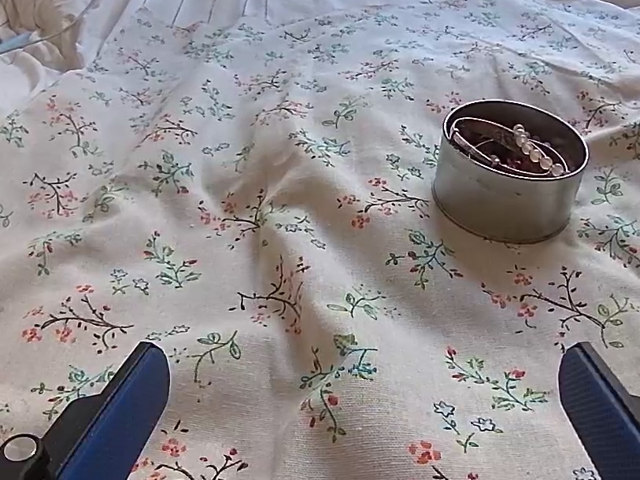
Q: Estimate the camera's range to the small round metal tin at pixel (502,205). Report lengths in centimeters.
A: 27.7 cm
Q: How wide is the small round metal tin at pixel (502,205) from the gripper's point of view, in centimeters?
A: 8.9 cm
